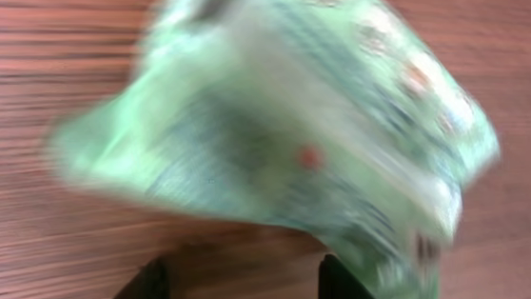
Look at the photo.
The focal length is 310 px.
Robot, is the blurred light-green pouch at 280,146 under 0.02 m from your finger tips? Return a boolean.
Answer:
false
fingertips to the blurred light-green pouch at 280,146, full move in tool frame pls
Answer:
right by 0.010 m, then up by 0.033 m, then forward by 0.022 m
